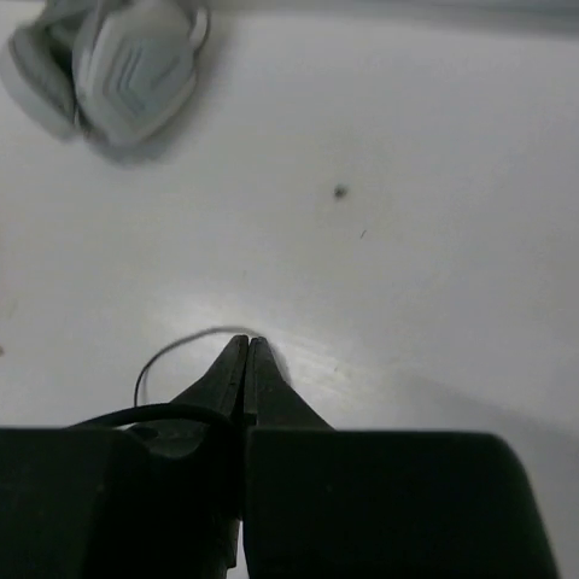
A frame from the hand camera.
If the two vertical halves of the frame changed places, would the white headphones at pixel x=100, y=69 be found to the left of the centre line?
A. no B. yes
A
To blur out the white headphones for privacy, which half of the image should I blur, left or right?
A. left B. right
A
